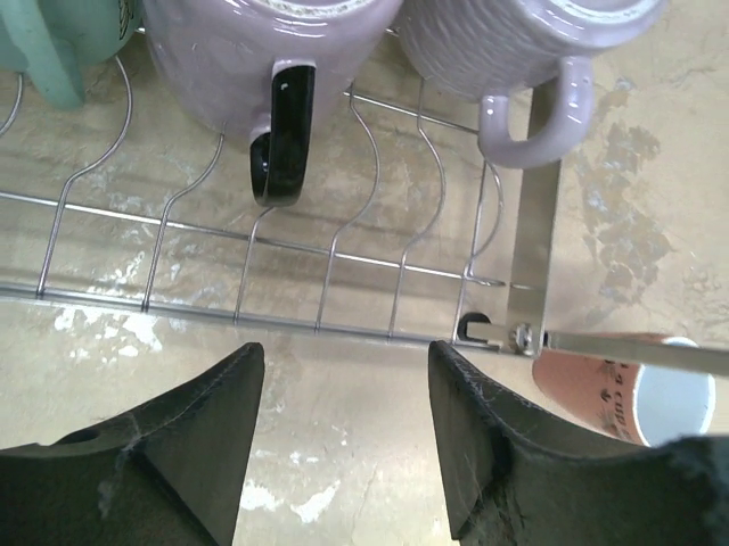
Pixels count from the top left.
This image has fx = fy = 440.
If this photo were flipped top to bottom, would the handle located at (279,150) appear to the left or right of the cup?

left

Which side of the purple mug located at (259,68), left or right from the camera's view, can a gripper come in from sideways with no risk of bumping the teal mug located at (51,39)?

right

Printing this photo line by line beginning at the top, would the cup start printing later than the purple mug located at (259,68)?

yes

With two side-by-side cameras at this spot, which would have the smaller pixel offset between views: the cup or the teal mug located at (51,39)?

the cup

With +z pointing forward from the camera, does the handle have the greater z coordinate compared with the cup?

no

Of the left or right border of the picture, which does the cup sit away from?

left

